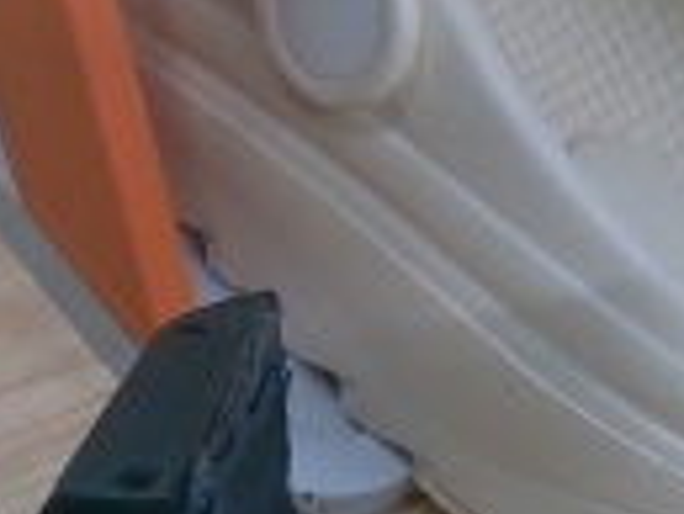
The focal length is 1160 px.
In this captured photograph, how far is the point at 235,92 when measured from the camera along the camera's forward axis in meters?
0.161

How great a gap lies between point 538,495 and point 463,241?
3.7 cm

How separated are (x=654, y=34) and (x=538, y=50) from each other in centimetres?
2.0

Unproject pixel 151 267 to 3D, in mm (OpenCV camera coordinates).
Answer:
(-26, 2, 160)

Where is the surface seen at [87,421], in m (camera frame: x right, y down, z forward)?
(-0.038, 0.025, 0.174)

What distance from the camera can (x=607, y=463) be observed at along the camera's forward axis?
0.142 m

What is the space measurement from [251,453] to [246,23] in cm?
8.0

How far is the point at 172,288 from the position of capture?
0.533 ft

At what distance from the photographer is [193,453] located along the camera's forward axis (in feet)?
0.262

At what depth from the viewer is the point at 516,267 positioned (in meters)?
0.140

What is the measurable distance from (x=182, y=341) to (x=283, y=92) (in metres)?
0.062

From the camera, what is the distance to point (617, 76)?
18.8 centimetres

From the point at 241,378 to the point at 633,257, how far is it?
0.060 meters

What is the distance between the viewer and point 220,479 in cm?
8.1

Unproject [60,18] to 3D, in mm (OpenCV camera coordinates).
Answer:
(-34, -29, 147)

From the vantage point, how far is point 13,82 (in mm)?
163

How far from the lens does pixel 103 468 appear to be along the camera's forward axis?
0.253 ft
